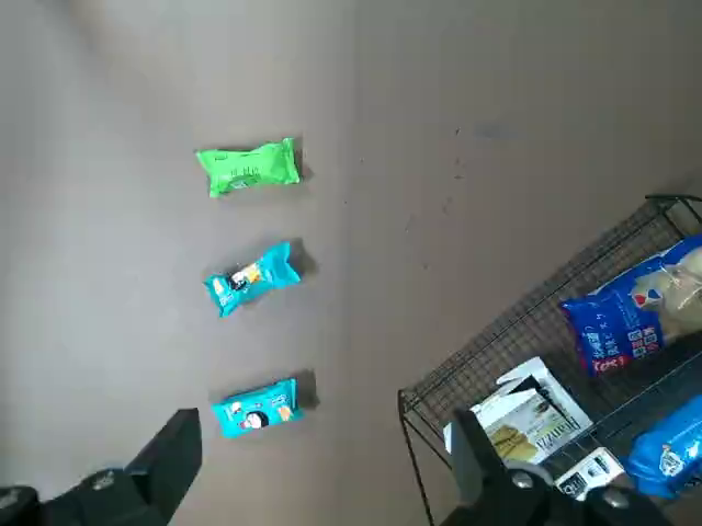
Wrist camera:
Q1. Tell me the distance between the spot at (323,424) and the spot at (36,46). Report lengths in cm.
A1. About 63.5 cm apart.

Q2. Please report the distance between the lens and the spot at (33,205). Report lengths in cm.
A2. The spot at (33,205) sits about 58.9 cm away.

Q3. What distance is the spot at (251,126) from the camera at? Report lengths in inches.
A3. About 21.4 in from the camera.

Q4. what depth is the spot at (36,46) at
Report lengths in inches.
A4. I'd estimate 21.9 in.

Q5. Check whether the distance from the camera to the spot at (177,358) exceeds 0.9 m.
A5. No.

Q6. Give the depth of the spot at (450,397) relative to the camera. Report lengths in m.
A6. 0.564 m from the camera.

